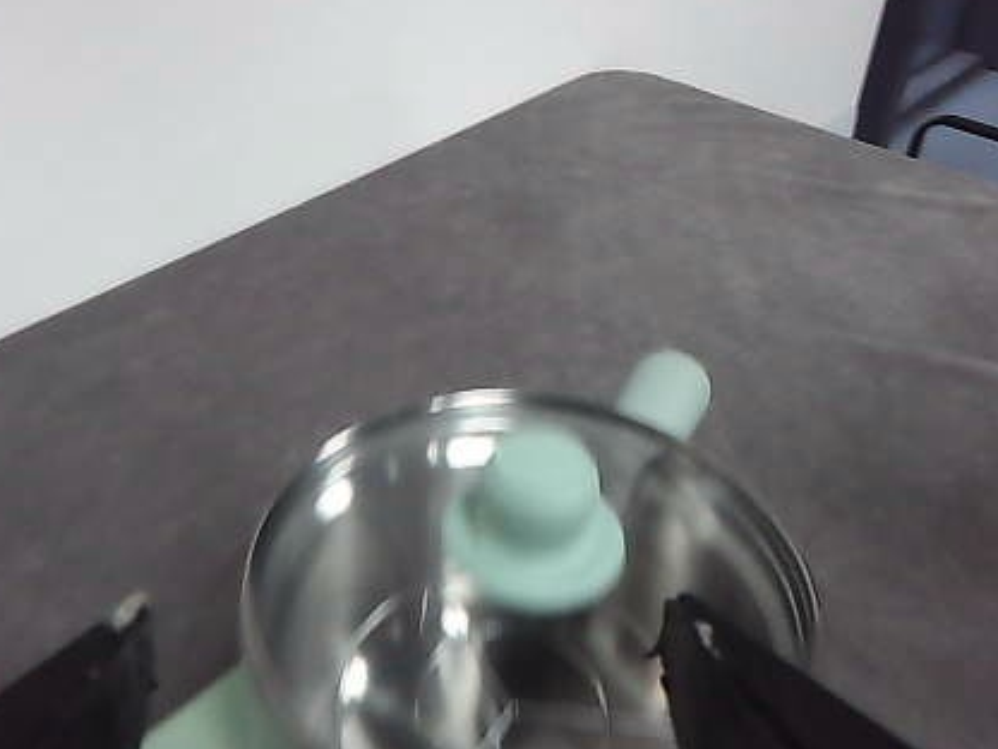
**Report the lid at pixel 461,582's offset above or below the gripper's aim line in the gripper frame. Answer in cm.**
8.8 down

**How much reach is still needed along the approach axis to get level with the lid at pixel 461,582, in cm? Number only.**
15.5

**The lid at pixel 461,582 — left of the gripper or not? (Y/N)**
N

